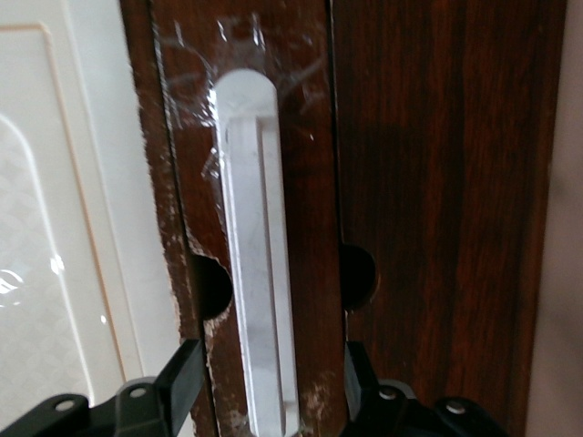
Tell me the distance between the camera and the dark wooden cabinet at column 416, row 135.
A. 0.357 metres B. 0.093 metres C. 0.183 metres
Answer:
C
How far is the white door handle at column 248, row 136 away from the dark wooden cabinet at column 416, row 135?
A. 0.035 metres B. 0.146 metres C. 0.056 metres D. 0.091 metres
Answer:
D
